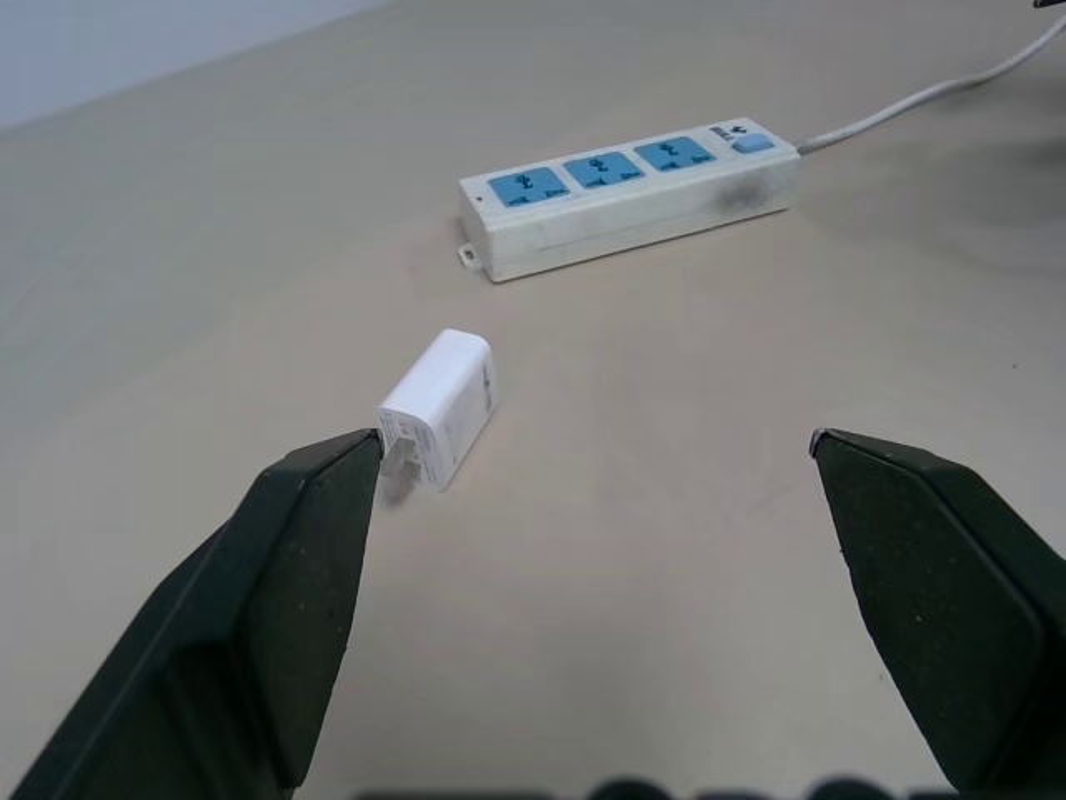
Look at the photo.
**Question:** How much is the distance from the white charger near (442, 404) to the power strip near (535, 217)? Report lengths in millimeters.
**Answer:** 121

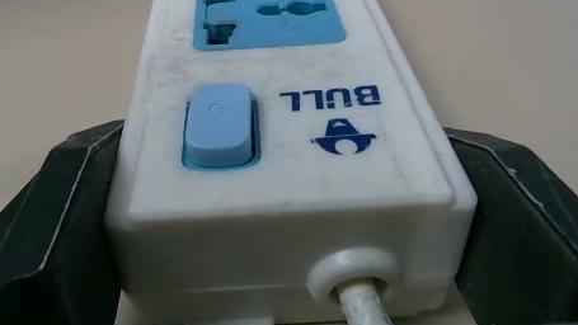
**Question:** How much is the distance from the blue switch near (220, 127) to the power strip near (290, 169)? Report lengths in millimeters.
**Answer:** 13

